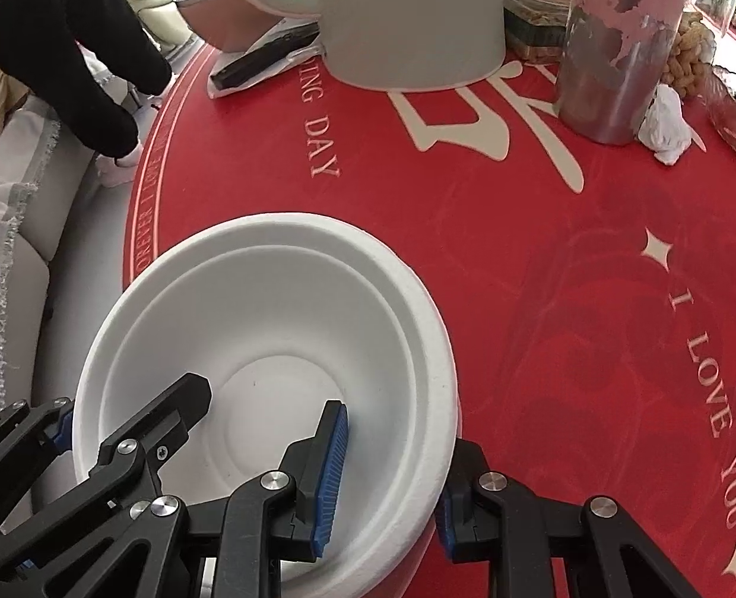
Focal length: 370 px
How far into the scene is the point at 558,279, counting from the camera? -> 164 mm.
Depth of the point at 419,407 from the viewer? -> 82 mm.
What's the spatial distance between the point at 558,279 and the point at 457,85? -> 168 mm.
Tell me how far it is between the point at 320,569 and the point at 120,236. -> 1083 mm.
